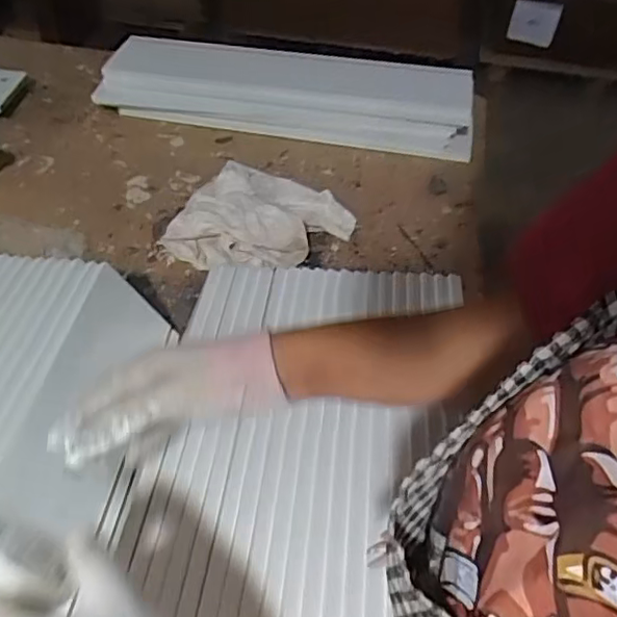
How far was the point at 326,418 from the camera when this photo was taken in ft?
1.482

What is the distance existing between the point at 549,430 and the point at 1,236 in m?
0.931

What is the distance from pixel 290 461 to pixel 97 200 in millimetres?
695

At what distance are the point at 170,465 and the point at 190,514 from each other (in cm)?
4.0

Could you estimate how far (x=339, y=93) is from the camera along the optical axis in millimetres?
1119

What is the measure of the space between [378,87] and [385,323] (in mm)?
838

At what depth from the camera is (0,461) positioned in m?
0.511

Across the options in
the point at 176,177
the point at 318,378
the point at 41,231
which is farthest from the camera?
the point at 176,177

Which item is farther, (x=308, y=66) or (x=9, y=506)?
(x=308, y=66)

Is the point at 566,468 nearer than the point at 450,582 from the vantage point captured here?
Yes

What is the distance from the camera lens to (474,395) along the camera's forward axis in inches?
17.41

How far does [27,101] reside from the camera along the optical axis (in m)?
1.319

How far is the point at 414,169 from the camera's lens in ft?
3.462

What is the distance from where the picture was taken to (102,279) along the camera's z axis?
0.681 m

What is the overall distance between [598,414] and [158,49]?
1282 mm

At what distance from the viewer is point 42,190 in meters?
1.021

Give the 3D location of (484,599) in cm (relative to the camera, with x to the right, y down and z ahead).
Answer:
(6.3, 10.5, 22.4)

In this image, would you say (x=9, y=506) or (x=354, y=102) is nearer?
(x=9, y=506)

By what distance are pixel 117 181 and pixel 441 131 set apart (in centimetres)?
56.9

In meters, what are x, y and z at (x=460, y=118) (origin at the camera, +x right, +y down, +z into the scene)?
(0.262, -0.328, 1.057)

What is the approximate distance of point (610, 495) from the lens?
0.196 metres

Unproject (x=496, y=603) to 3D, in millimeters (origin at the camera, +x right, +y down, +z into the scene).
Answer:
(66, 104, 218)

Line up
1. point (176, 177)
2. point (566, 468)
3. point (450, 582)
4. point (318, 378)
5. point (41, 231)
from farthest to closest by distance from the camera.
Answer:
point (176, 177)
point (41, 231)
point (318, 378)
point (450, 582)
point (566, 468)
